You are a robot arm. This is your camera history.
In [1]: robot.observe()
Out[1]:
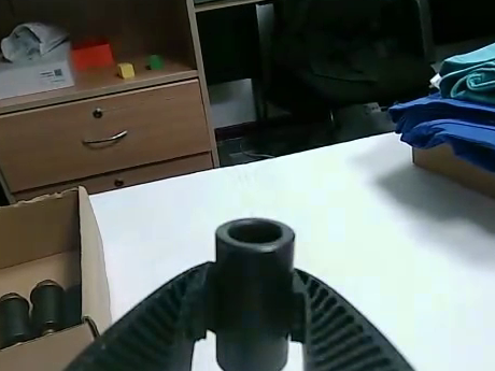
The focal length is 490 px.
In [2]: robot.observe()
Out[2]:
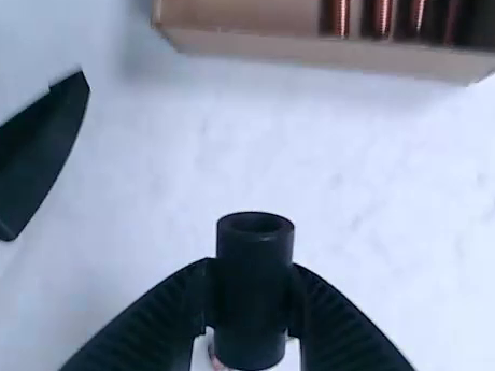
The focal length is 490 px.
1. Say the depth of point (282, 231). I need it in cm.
Its depth is about 12.9 cm.
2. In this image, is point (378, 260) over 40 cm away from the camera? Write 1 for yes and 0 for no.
0
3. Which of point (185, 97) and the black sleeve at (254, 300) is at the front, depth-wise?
The black sleeve at (254, 300) is closer.
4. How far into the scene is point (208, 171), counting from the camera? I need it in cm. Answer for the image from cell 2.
25.9 cm, roughly.
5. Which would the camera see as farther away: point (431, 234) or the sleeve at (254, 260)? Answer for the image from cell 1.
Point (431, 234) is the farther one.
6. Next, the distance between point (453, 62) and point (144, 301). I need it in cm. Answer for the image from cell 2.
They're about 16.8 cm apart.
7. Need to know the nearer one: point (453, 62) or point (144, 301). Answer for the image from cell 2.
Point (144, 301) is closer.
